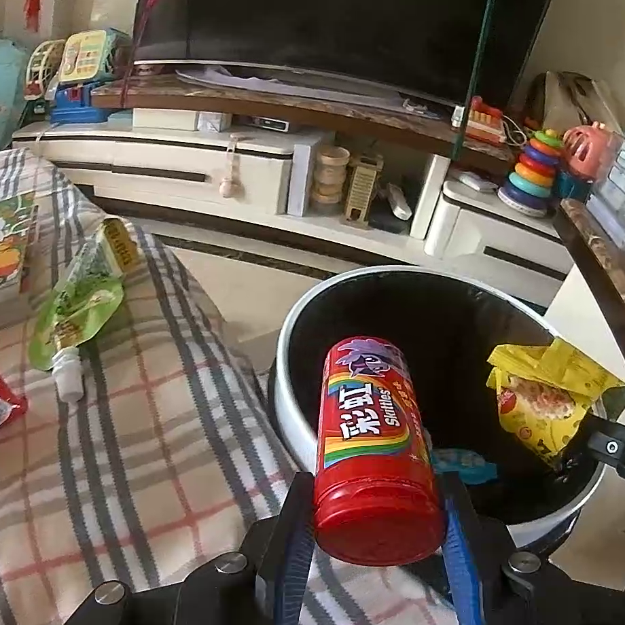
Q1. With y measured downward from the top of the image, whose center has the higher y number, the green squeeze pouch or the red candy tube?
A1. the red candy tube

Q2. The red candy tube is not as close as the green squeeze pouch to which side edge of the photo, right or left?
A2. left

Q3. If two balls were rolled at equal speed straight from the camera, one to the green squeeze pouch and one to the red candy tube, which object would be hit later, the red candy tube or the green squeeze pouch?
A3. the green squeeze pouch

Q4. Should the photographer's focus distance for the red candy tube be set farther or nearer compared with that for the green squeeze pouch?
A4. nearer

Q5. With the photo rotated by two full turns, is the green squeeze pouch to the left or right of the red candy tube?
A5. left

